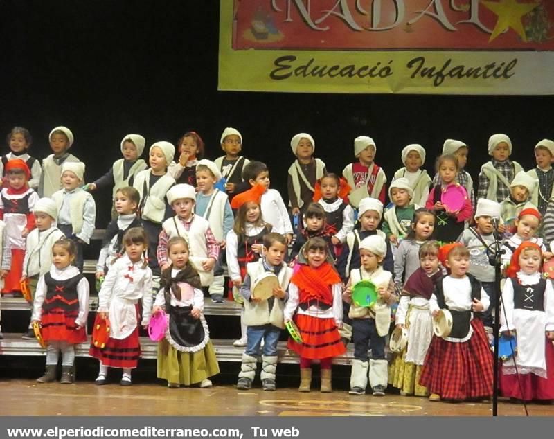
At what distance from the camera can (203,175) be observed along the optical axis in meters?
14.9

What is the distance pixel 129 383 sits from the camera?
45.5 feet

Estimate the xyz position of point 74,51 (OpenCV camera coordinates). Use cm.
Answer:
(-154, -128, 1686)

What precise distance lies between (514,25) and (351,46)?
1198 millimetres

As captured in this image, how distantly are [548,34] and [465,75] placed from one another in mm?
671

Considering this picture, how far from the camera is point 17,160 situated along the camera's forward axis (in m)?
15.4

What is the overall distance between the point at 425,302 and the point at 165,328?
5.24 ft

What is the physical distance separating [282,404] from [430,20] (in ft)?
14.0

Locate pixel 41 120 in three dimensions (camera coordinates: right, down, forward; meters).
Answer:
(-1.79, -0.76, 16.93)

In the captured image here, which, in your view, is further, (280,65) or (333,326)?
(280,65)

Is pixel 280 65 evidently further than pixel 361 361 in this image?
Yes

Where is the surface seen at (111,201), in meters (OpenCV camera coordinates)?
(-1.27, -0.14, 17.12)

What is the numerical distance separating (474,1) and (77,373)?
13.1 ft

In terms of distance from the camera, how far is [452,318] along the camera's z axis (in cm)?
1313

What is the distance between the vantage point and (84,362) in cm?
1514

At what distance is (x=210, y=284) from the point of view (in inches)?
572

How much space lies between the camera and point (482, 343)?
13.2m

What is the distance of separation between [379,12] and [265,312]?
3355mm

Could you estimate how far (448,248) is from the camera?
44.1 feet

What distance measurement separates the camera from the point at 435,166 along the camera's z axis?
15.6m
